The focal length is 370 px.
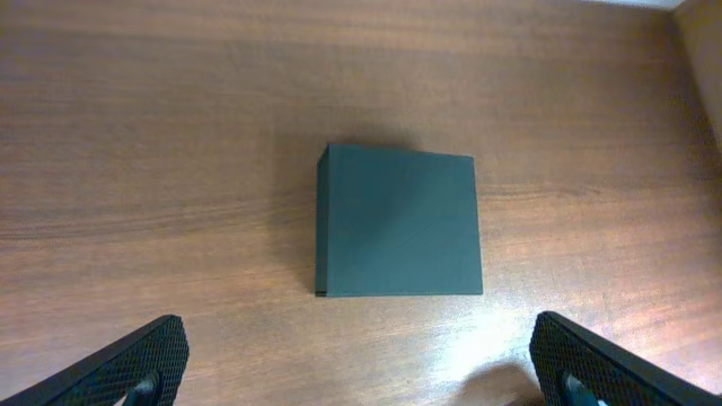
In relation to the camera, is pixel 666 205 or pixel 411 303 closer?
pixel 411 303

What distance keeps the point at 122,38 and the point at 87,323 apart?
0.362 m

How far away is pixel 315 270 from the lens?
489mm

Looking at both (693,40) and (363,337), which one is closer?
(363,337)

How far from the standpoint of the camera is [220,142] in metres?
0.492

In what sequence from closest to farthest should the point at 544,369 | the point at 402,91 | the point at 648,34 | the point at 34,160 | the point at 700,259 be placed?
1. the point at 544,369
2. the point at 34,160
3. the point at 402,91
4. the point at 700,259
5. the point at 648,34

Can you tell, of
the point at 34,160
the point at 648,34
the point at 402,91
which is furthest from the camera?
the point at 648,34

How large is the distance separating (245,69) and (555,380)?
1.775 feet

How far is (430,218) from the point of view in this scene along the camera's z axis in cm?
46.5

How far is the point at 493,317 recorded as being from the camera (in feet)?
1.820

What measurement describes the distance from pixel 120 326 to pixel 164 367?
0.414 meters

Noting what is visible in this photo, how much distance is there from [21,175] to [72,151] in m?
0.056

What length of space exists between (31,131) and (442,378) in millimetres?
610

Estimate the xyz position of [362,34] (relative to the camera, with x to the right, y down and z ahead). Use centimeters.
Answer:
(0.1, -27.6, 59.5)

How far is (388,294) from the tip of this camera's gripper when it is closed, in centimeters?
34.2

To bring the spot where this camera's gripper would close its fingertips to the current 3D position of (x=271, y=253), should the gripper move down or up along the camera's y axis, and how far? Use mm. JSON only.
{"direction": "down", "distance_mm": 31}

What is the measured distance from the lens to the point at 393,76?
595mm

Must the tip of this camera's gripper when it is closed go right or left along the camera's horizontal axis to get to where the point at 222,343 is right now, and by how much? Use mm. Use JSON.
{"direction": "left", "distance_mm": 168}

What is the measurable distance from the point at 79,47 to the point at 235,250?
1.077 feet

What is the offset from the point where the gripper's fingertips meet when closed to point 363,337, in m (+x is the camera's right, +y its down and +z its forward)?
(0.003, 0.147, 0.397)

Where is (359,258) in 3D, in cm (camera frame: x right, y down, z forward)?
(-0.3, 6.4, 42.5)

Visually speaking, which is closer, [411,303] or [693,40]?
[411,303]

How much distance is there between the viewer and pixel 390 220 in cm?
44.8

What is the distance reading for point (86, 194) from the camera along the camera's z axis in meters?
0.432

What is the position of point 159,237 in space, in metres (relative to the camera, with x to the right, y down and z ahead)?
(-0.248, 0.041, 0.446)

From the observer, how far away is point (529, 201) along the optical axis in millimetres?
621

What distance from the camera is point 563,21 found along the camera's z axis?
745mm
